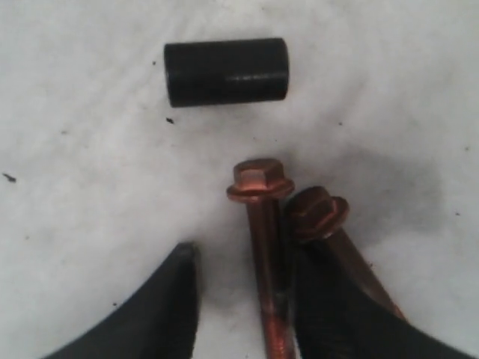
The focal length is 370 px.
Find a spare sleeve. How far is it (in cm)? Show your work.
Pixel: (227, 72)
Edge pixels: (166, 76), (288, 69)
Span in pixels = √((288 − 166)² + (76 − 69)²) = 122 px
True span ≈ 3.4 cm
Distance from the camera = focal length × true span / span in pixels = 370 × 3.4 / 122 = 10.3 cm
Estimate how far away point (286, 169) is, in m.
0.121
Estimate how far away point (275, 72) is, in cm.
10.3
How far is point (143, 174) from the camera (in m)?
0.117
